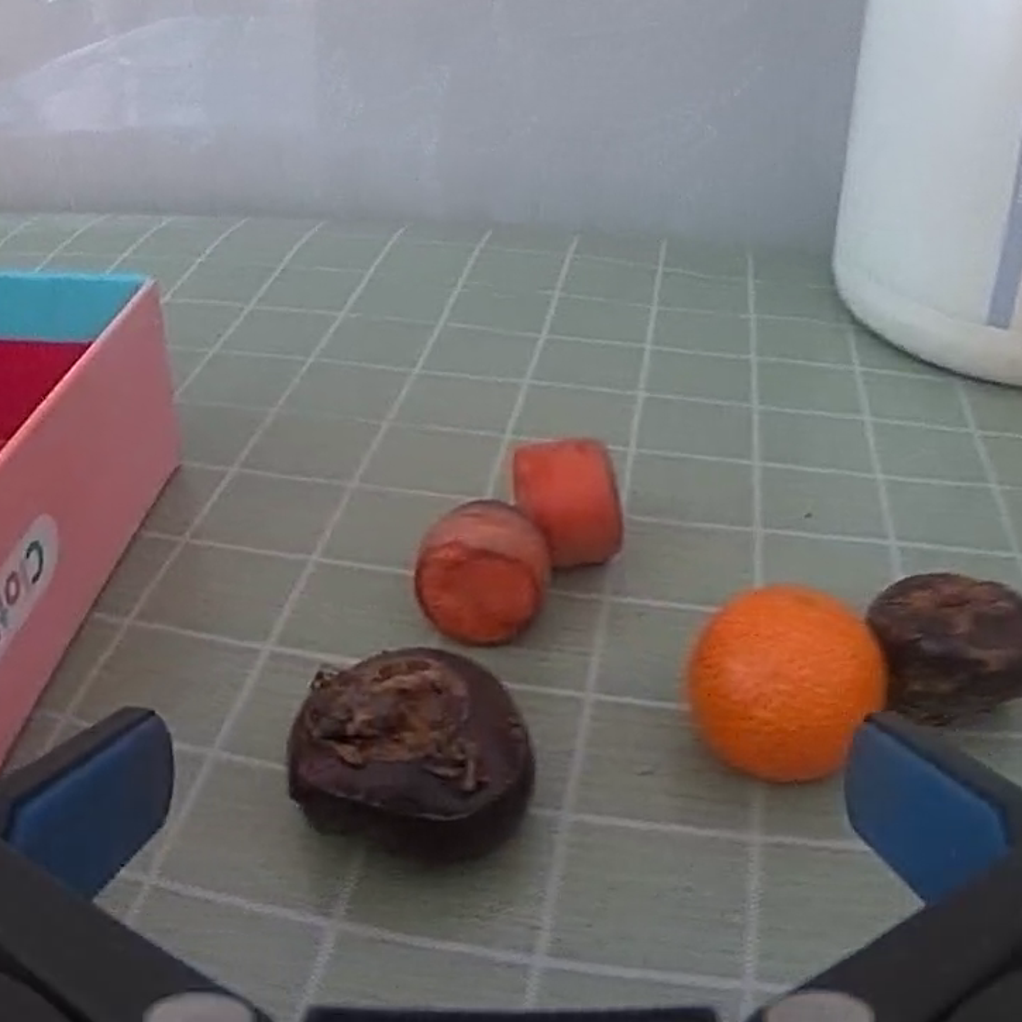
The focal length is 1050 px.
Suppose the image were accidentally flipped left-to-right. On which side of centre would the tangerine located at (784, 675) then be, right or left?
left
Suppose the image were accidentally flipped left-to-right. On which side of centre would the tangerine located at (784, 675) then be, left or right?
left
